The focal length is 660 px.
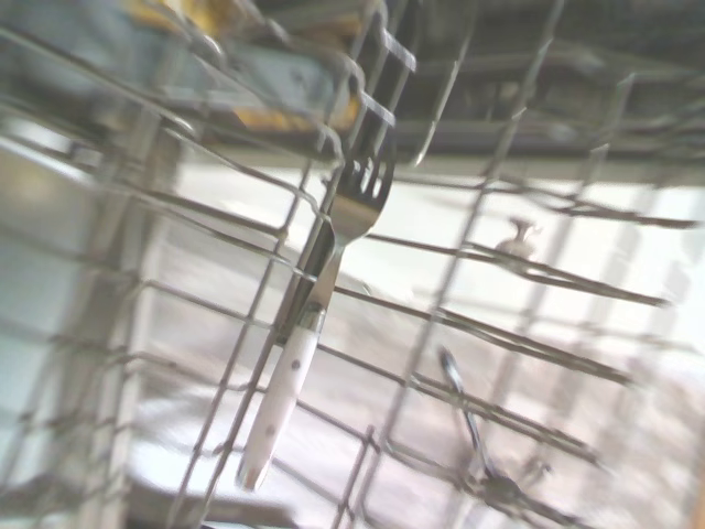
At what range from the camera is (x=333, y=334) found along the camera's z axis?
1253 millimetres

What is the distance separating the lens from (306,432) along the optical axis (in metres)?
1.245

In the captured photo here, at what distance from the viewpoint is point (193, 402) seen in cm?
104.4

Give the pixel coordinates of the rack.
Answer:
(518, 277)

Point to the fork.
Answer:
(321, 299)
